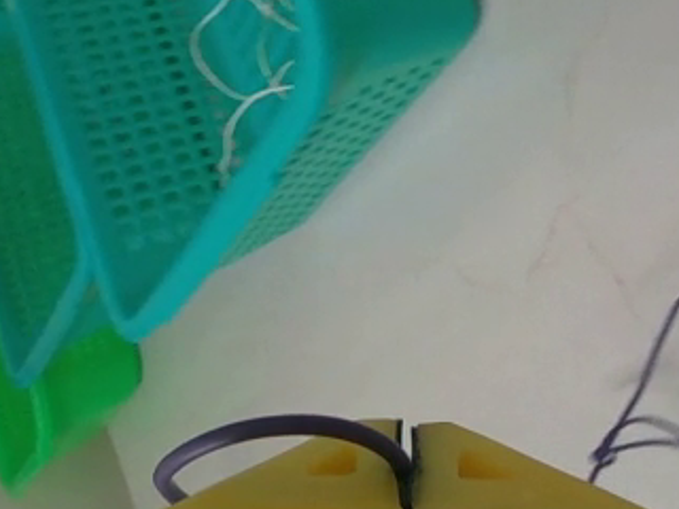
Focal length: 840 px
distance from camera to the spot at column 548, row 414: 340 millimeters
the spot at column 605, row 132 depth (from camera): 284 millimeters
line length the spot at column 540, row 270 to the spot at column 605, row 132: 66 millimeters
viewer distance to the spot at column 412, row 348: 408 millimeters
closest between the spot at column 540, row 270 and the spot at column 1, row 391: The spot at column 540, row 270
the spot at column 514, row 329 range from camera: 345 millimeters
